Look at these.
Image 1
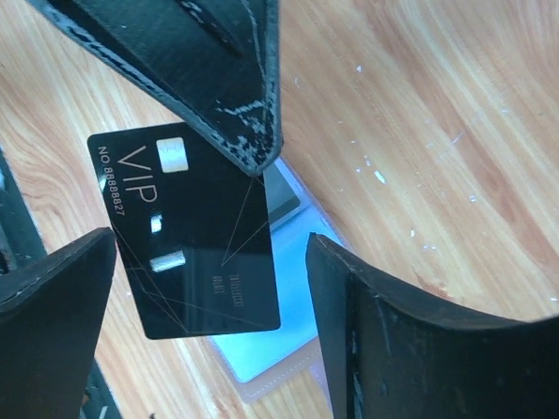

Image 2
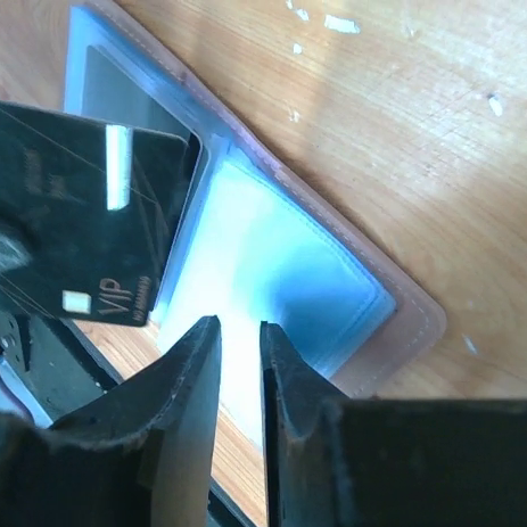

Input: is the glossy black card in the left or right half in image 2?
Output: Left.
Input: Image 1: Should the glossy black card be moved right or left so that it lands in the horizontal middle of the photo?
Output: Right.
